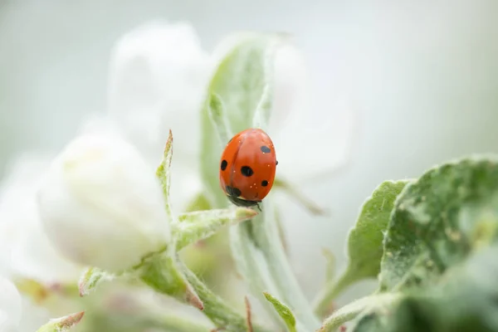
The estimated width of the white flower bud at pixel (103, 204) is 0.4 inches.
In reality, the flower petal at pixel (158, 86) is 0.4 inches wide.
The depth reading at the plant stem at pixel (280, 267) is 3.4 inches.
